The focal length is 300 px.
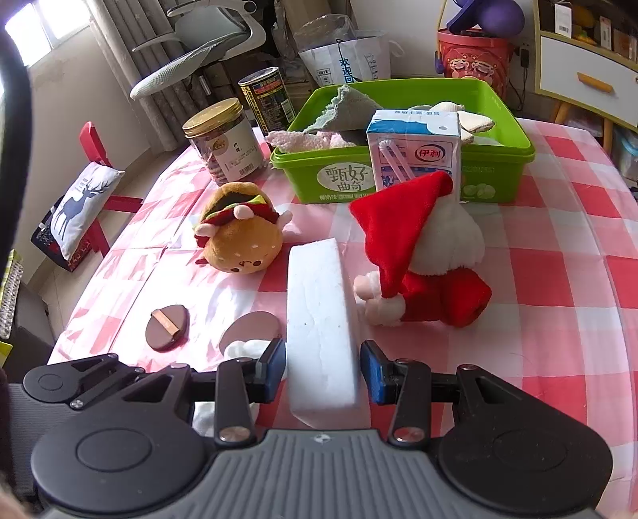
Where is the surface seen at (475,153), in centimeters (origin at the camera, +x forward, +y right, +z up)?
(20.7, 12.7, 10.2)

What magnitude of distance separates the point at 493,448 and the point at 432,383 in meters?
0.04

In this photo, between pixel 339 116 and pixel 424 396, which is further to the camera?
pixel 339 116

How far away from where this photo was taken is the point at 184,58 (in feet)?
2.47

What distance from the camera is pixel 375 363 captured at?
3.98 inches

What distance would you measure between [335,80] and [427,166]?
1.05 m

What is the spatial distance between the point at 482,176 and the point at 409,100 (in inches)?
7.96

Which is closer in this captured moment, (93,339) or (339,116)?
(339,116)

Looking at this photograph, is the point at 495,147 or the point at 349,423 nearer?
the point at 349,423

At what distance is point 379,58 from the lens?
2.950 ft

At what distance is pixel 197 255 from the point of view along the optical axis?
320 mm

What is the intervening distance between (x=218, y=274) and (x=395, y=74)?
1.30 meters

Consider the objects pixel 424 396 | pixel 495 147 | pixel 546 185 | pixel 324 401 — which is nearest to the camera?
pixel 424 396

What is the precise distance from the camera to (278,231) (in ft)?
0.82

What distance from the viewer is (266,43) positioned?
3.359 ft

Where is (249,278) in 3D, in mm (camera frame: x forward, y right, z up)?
(275, -68, -1)

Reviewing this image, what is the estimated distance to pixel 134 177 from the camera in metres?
1.42

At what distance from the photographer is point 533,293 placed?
187 mm

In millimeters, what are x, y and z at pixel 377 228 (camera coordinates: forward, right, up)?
(171, 33, 29)

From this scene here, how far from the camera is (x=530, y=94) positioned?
2.412 ft

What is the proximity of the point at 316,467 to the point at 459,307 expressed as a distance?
0.496ft

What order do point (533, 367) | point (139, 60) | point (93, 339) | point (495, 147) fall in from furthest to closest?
1. point (139, 60)
2. point (93, 339)
3. point (495, 147)
4. point (533, 367)

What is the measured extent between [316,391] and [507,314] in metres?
0.16
